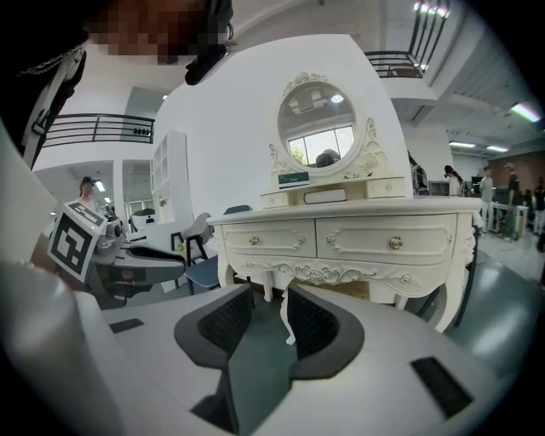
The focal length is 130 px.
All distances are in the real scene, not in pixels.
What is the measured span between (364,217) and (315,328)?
10.65 inches

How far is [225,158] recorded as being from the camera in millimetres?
894

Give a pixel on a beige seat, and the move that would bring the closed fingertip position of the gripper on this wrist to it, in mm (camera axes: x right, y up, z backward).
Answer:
(349,289), offset (286, -193, -284)

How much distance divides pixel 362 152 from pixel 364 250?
0.464 m

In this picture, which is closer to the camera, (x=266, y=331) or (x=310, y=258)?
(x=310, y=258)

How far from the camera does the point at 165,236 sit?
1.044 metres

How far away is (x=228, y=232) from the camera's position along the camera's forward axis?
479mm

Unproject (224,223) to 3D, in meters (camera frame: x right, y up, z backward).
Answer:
(-0.184, -0.011, -0.479)

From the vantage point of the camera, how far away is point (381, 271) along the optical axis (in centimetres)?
24.3

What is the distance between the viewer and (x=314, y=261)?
0.343 m

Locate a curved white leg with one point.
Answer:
(284, 319)

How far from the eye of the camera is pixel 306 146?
63.1 cm

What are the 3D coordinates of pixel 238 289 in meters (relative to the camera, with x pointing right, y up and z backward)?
(-0.025, -0.052, -0.088)

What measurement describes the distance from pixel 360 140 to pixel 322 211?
0.468 m

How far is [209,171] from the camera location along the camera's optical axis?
1.005 m

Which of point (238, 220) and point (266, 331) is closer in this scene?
point (238, 220)

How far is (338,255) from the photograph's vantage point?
0.305 m

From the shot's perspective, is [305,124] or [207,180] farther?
[207,180]

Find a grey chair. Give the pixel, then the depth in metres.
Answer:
[200,234], 0.977 metres

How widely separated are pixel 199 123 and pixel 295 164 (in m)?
1.172
